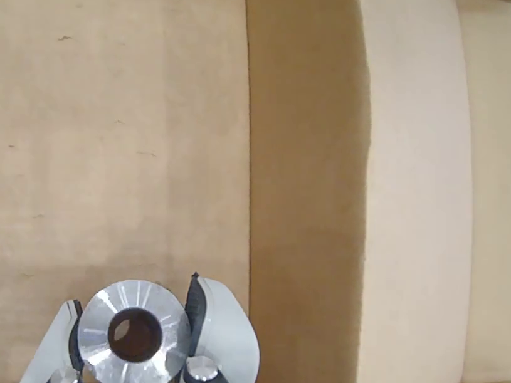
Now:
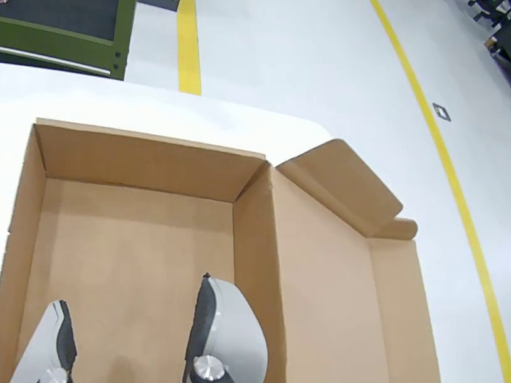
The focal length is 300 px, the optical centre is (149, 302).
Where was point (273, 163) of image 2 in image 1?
out of view
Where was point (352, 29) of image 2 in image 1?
out of view
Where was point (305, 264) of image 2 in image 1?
out of view
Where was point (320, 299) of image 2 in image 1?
[416, 42]
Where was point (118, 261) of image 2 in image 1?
out of view
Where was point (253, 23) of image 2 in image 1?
out of view
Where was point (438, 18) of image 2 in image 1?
out of view
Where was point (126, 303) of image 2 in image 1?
[27, 83]
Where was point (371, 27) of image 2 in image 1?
out of view
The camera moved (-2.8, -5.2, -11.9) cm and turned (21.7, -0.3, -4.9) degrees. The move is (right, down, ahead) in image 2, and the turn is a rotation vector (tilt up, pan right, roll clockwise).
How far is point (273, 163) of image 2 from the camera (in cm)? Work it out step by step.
Match in image 1: out of view, so can't triangulate
Estimated depth: about 36.4 cm
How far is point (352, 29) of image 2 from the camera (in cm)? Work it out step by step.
Match in image 1: out of view, so can't triangulate
Estimated depth: about 161.2 cm
